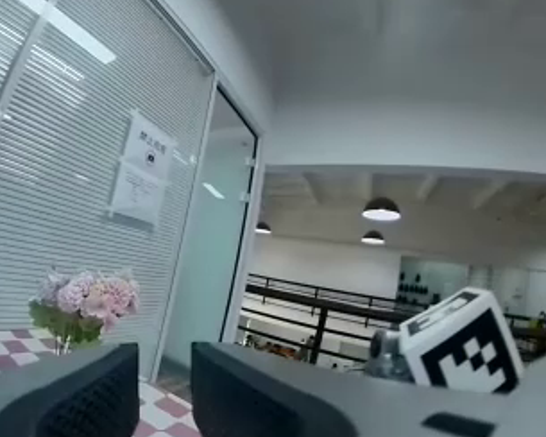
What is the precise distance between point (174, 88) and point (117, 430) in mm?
1515

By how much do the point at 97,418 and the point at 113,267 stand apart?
112.8cm

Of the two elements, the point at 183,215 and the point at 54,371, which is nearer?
the point at 54,371

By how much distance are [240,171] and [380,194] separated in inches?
176.21

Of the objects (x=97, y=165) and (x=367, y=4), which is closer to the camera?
(x=97, y=165)

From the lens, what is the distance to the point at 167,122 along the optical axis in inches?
49.48

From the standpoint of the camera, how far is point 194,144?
4.928 ft

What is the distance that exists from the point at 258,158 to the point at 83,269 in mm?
1917

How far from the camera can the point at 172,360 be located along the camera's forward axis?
199.1cm

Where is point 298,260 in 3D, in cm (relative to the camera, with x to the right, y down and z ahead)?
(55.2, 90.0, 609.3)

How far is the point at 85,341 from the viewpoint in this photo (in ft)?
1.195

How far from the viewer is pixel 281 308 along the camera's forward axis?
446.2 centimetres

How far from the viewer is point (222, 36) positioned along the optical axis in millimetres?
1744

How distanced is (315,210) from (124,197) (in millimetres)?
5335

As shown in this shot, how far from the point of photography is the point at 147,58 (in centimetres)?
107.8

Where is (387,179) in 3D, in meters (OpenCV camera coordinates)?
(2.223, -0.707, 5.447)

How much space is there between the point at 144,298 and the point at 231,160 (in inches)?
52.42

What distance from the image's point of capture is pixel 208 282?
2024 mm

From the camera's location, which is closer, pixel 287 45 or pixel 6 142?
pixel 6 142

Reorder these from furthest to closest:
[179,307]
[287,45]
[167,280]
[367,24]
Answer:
[287,45] → [367,24] → [179,307] → [167,280]

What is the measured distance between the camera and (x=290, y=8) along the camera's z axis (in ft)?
7.763

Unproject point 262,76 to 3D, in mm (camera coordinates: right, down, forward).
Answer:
(-32, -1335, 2443)

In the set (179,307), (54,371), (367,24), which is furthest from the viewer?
(367,24)
